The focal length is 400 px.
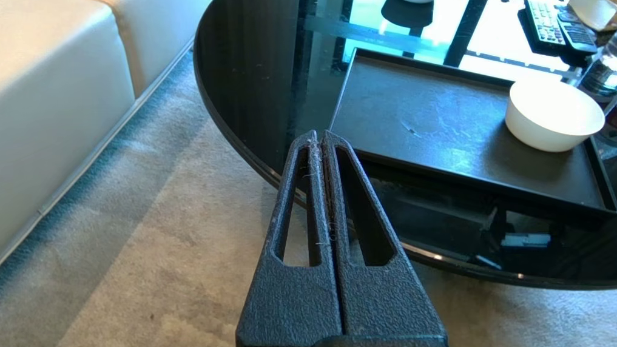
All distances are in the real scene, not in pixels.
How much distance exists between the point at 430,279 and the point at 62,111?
33.36 inches

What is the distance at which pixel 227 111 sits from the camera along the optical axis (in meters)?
0.546

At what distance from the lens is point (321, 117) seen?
564 mm

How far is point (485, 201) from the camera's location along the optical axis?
1.602ft

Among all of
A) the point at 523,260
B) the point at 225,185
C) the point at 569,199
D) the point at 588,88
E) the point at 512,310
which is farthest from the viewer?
the point at 225,185

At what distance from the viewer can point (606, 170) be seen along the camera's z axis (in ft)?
1.798

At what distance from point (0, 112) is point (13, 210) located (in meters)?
0.189

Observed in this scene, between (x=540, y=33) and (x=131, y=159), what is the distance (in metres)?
0.999

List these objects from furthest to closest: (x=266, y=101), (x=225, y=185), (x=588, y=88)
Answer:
1. (x=225, y=185)
2. (x=588, y=88)
3. (x=266, y=101)

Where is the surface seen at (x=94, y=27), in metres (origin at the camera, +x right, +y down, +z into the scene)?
(-0.429, -0.292, 0.757)

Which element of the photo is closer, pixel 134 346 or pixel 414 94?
pixel 414 94

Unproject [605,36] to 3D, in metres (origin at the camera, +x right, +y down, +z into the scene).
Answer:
(0.599, -0.279, 0.826)

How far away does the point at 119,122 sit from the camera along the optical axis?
958 mm

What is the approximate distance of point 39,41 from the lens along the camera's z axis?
2.177 feet

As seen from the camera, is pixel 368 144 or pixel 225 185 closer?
pixel 368 144

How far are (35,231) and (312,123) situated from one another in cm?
74.7

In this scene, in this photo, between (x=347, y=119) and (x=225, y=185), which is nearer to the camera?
(x=347, y=119)

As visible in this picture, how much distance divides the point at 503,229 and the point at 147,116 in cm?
102.9

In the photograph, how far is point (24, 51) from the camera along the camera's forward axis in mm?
636

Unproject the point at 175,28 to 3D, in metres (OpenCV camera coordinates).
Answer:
(-0.370, -0.400, 1.062)

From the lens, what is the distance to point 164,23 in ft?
3.294

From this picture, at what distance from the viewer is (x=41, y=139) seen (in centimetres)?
69.1

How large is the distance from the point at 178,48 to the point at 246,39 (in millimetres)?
534
